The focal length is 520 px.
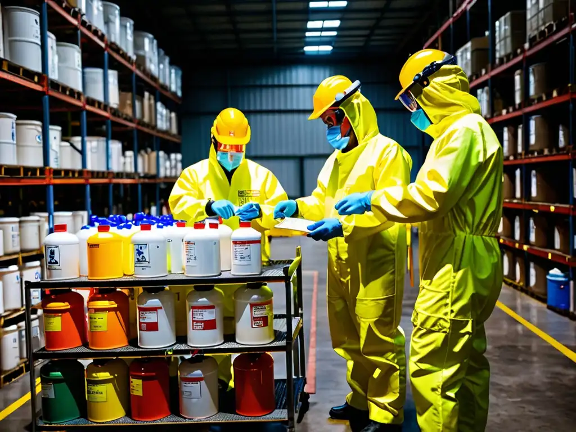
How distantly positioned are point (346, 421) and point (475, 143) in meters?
2.40

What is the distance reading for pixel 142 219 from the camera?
388 centimetres

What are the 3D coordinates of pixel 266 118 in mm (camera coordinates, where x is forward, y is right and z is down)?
(19297, -775, -3567)

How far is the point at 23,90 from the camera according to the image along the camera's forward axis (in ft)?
20.6

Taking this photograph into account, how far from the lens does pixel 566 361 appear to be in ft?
17.7

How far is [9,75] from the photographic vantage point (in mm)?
5133

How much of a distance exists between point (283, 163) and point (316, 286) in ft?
33.4

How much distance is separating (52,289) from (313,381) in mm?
2536

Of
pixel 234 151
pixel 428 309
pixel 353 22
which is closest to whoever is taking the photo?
pixel 428 309

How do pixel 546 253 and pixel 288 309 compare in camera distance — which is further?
pixel 546 253

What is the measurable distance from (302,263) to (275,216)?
333 inches

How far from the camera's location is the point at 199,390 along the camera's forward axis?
3.47 meters

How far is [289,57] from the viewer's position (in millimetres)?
19234

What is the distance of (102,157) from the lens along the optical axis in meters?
8.38

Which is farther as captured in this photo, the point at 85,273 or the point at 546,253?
the point at 546,253

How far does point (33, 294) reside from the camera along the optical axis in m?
5.75

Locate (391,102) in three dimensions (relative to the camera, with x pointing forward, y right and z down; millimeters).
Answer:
(19203, 3797, -4146)

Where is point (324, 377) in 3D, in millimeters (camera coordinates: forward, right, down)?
(5117, 354, 1571)

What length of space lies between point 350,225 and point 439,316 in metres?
0.82

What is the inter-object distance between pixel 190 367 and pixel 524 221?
6873 millimetres

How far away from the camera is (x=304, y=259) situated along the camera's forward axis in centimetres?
1339

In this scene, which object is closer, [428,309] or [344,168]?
[428,309]

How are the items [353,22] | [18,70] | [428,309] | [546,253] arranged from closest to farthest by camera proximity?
1. [428,309]
2. [18,70]
3. [546,253]
4. [353,22]
